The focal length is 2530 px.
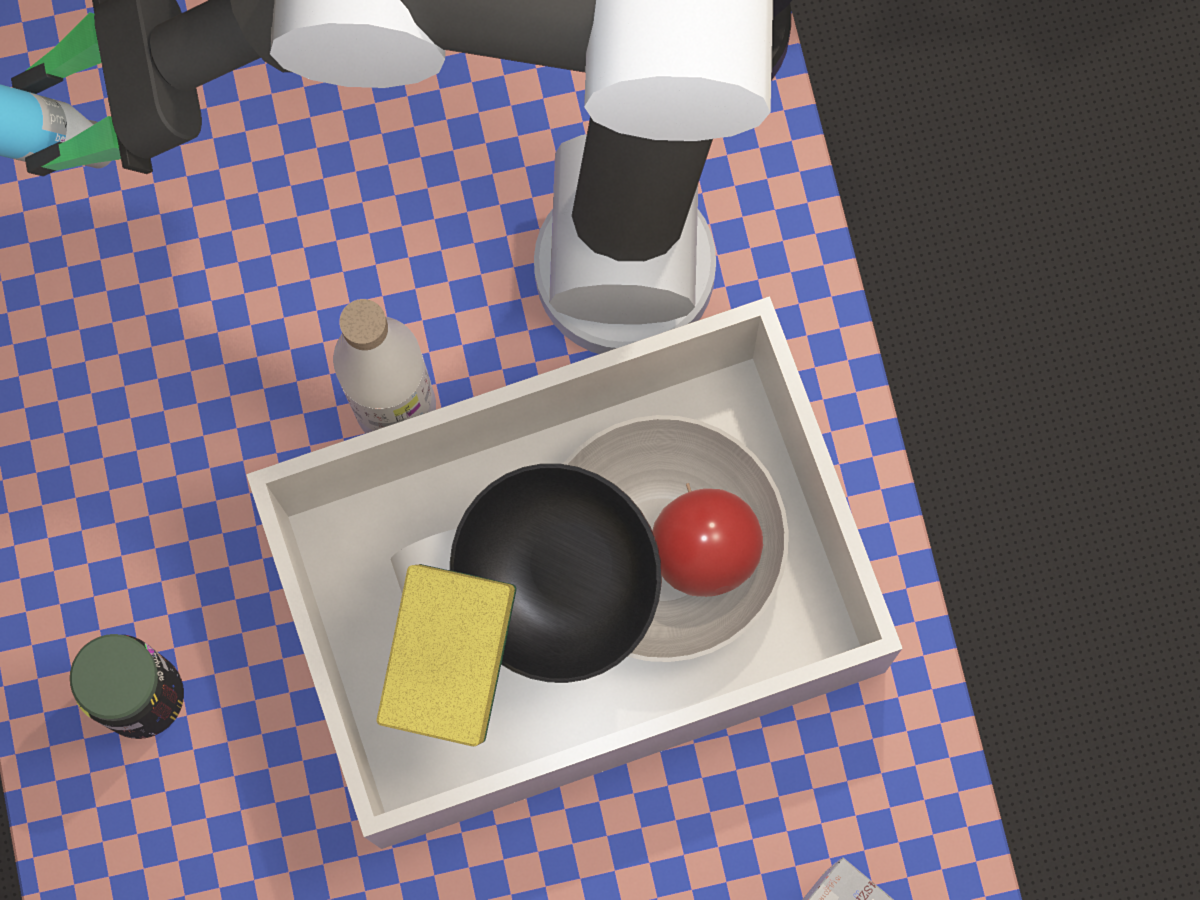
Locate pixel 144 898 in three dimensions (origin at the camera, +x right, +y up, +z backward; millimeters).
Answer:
(-321, -316, -1785)

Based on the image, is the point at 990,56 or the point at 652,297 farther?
the point at 990,56

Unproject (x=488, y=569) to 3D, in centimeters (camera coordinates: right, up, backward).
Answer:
(-7.7, -8.2, -174.2)

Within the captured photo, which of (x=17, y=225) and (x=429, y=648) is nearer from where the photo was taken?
(x=429, y=648)

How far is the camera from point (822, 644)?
181.5cm

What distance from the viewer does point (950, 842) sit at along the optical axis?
5.858 feet

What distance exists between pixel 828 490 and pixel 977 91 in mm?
993

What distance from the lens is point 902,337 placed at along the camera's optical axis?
2544 millimetres

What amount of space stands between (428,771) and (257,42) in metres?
0.568

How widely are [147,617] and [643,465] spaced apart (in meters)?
0.375

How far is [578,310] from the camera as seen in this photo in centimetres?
178.5

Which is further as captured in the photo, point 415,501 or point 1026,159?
point 1026,159

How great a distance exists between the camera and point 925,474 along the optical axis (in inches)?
98.94

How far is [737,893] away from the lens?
1.780 meters

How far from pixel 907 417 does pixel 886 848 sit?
2.662ft

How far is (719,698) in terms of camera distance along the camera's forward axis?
1.690 meters

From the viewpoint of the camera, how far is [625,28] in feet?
4.440
